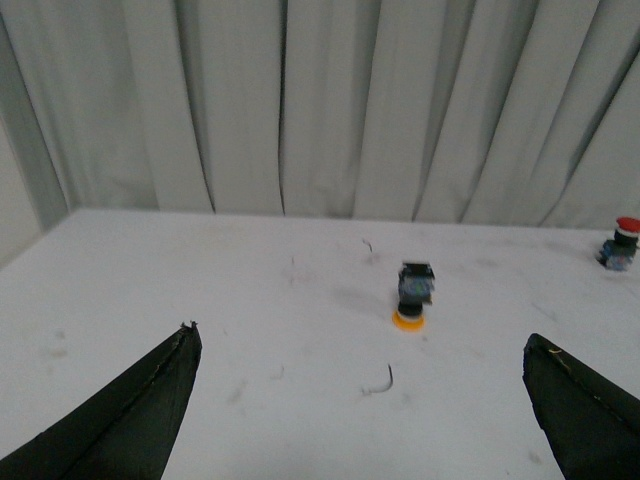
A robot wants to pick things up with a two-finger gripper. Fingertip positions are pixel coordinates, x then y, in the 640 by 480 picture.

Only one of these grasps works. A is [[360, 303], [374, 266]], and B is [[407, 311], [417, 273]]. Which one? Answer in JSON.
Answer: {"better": "B", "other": "misses"}

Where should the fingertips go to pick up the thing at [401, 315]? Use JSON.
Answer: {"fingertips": [[385, 273], [442, 312]]}

